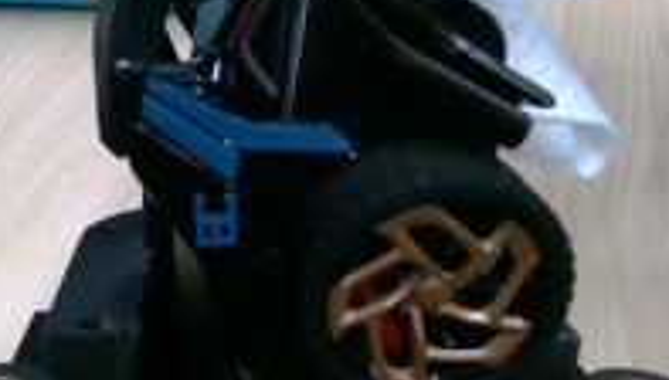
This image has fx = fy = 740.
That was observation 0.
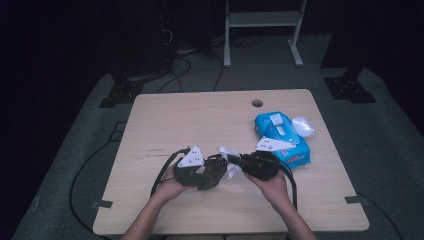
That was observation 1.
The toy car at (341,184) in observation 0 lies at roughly 2.5 inches from the camera.
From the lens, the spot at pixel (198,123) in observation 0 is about 2.6 inches away.
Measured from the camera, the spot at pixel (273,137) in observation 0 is 2.6 inches away.
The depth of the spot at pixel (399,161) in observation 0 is 2.6 inches.
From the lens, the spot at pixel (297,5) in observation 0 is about 2.7 inches away.
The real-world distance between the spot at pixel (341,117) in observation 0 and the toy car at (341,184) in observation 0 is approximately 0.3 inches.
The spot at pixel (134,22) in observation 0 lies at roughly 2.8 inches from the camera.
